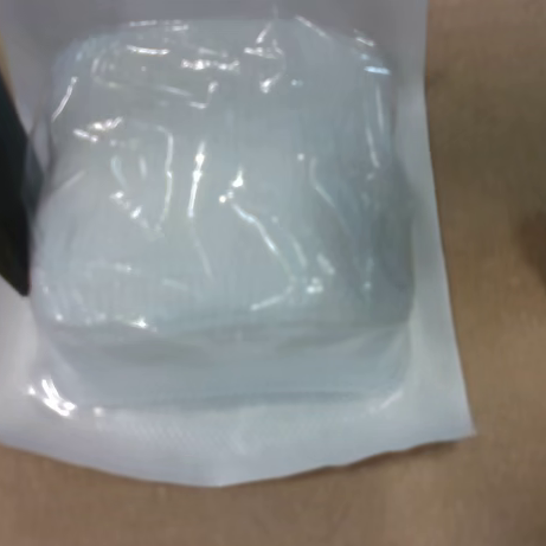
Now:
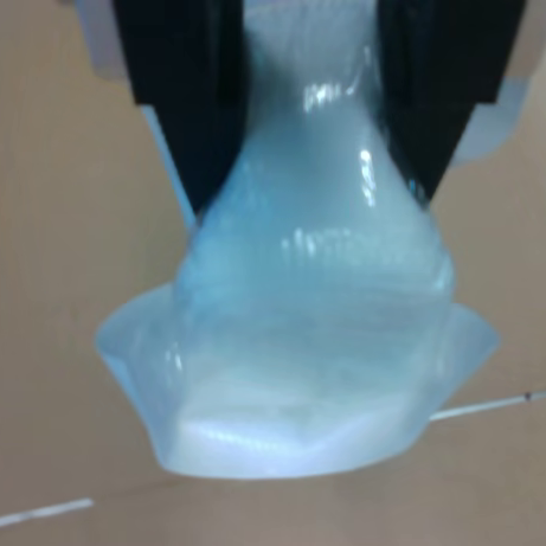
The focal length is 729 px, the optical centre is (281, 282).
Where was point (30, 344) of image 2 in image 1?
out of view
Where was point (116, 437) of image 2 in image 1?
out of view
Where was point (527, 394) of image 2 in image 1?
out of view
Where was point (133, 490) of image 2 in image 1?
out of view
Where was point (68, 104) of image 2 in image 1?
out of view
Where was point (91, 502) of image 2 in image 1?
out of view
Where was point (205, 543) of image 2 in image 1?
out of view
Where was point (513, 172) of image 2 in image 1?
out of view
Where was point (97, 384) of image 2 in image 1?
out of view
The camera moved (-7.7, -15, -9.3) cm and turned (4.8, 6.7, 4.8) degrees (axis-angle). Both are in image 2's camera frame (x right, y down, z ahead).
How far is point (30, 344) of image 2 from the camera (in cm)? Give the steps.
Match in image 1: out of view, so can't triangulate
Depth ≈ 28.0 cm
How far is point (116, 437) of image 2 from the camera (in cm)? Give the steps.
Match in image 1: out of view, so can't triangulate
Depth ≈ 26.6 cm
